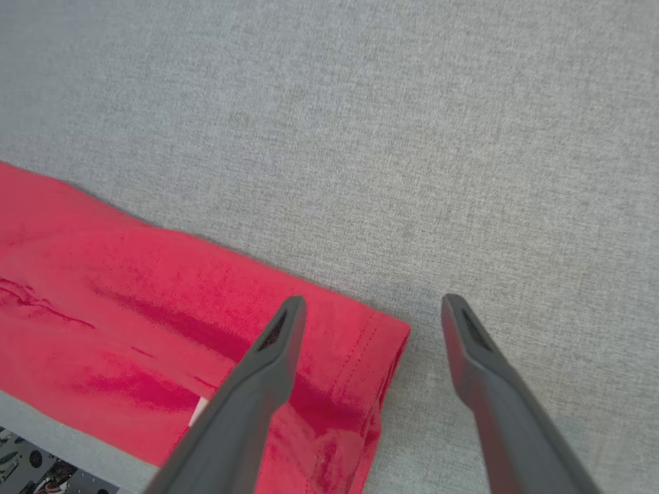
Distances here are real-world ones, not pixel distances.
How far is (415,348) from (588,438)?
81mm

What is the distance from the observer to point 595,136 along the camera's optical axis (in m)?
0.139

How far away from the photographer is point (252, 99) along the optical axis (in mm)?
183

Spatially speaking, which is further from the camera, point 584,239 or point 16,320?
point 16,320

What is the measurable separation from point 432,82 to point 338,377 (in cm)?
14.2

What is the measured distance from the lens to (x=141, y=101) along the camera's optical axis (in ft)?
0.657

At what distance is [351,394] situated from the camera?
138 mm

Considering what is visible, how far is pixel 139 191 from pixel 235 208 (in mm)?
56

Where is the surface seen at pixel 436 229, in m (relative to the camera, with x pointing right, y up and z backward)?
(0.049, 0.008, -0.150)

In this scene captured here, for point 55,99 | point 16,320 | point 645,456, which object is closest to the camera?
point 645,456

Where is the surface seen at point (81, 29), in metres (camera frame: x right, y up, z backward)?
(-0.150, 0.131, -0.225)

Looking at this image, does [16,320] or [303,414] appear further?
[16,320]

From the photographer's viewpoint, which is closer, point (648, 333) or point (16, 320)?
point (648, 333)

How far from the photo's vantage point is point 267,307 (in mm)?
156

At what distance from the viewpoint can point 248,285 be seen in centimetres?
16.0

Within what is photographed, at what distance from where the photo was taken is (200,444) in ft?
0.193

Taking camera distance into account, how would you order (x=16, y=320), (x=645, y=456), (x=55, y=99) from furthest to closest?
(x=55, y=99), (x=16, y=320), (x=645, y=456)

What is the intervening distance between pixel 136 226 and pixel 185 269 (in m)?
0.039

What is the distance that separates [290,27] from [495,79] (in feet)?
0.352

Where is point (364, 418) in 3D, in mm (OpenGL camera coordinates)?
(14, -71, -135)

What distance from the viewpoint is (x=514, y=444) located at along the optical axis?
5.6 cm

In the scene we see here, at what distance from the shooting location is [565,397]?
128mm

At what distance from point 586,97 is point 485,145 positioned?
0.050 metres
